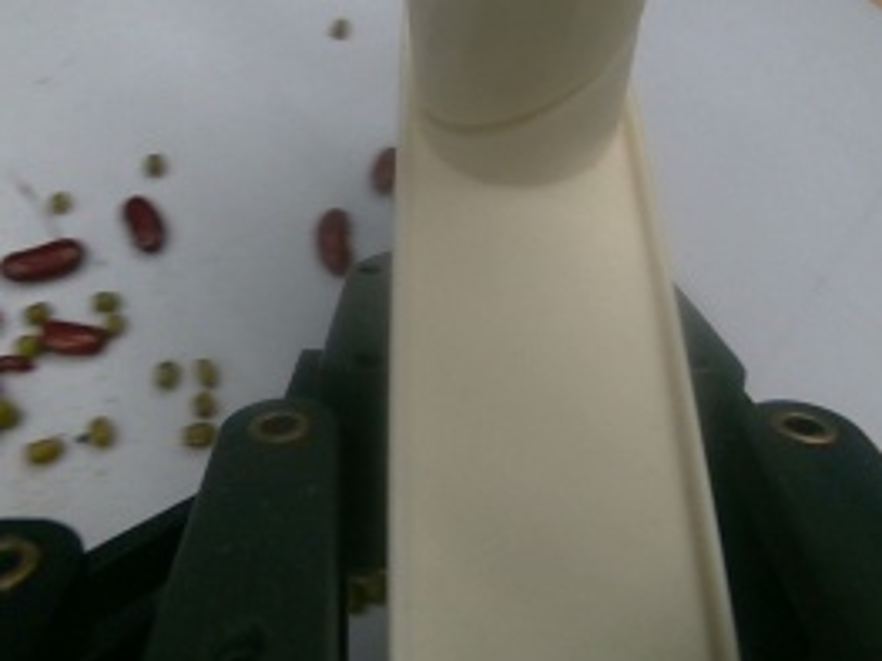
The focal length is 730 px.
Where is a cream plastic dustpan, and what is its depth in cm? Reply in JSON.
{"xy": [558, 595], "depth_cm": 6.5}
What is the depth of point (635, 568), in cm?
6.6
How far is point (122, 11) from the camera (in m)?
0.184
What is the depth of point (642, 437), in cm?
7.4
